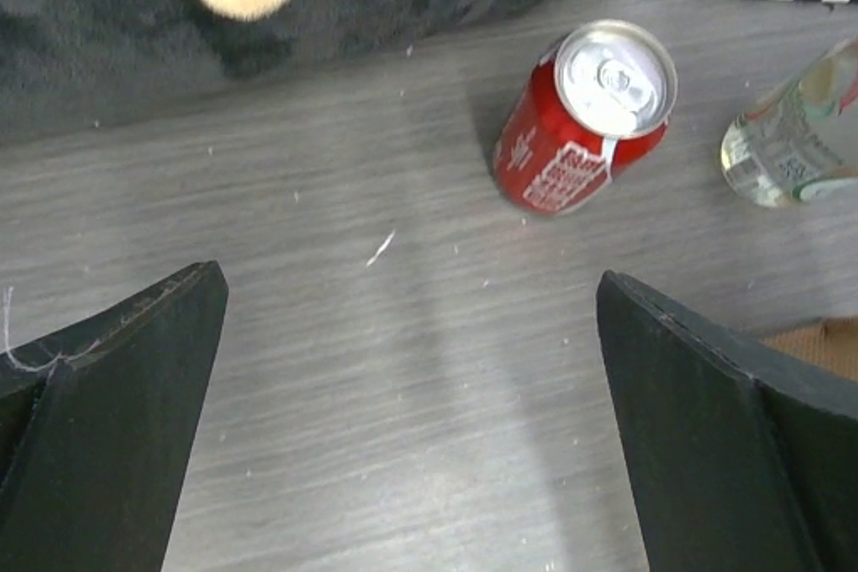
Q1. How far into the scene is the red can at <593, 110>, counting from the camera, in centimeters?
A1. 27.5 cm

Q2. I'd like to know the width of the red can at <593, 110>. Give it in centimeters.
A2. 5.9 cm

